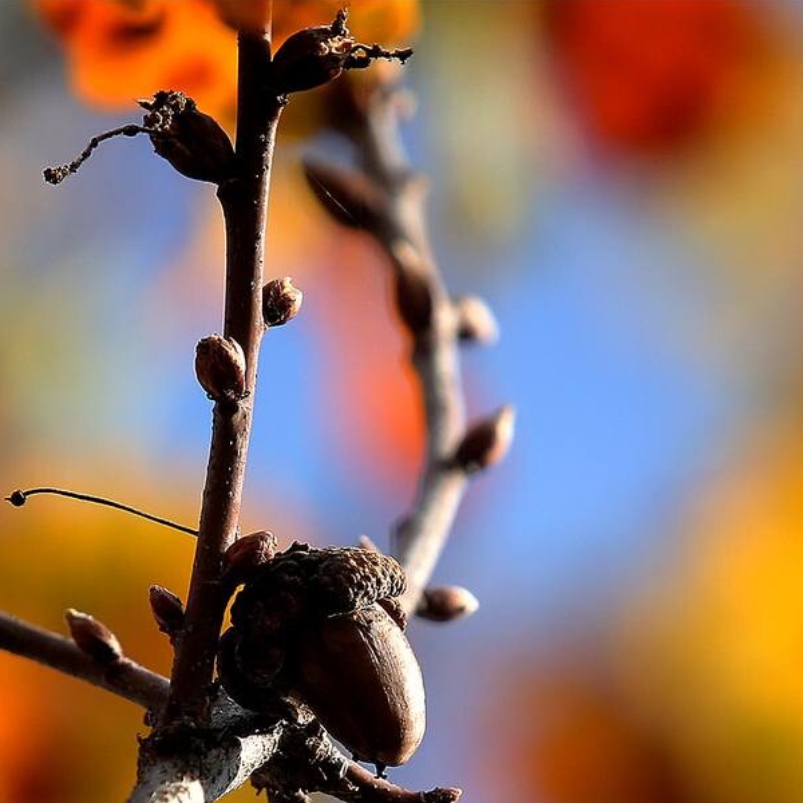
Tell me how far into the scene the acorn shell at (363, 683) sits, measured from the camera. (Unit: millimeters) 143 millimeters.
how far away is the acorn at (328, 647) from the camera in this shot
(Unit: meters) 0.14 meters.
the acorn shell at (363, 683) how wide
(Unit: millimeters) 8 millimeters.
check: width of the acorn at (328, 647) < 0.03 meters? Yes.
